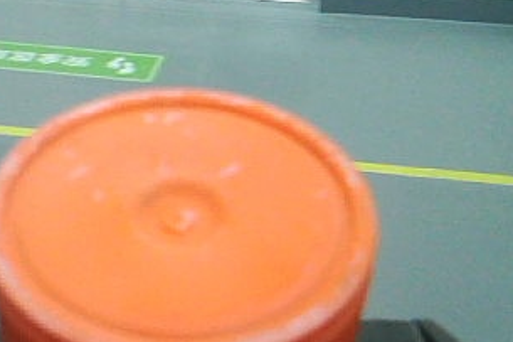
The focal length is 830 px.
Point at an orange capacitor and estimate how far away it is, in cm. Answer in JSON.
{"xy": [179, 238], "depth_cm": 8.7}
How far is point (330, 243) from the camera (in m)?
0.087
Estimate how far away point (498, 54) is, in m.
3.317
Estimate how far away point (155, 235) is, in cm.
8.7
